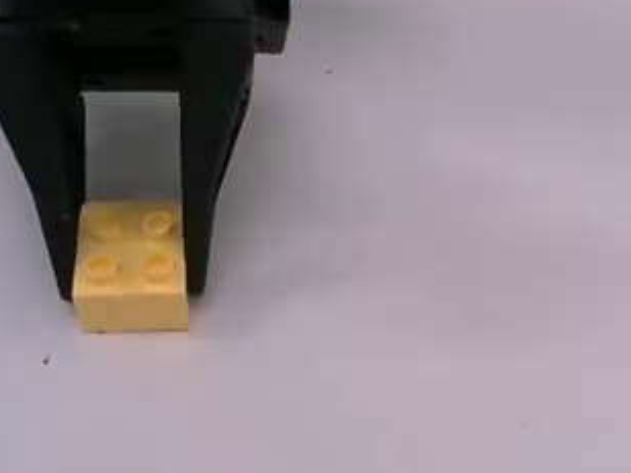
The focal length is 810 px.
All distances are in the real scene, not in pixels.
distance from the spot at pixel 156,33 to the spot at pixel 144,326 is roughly 9 cm
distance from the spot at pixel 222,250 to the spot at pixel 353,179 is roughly 6 cm
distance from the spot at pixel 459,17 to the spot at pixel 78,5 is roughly 21 cm
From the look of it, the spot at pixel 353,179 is 31 cm from the camera.
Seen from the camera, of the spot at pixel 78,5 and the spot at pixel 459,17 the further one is the spot at pixel 459,17.
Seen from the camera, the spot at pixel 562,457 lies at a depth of 24 cm.
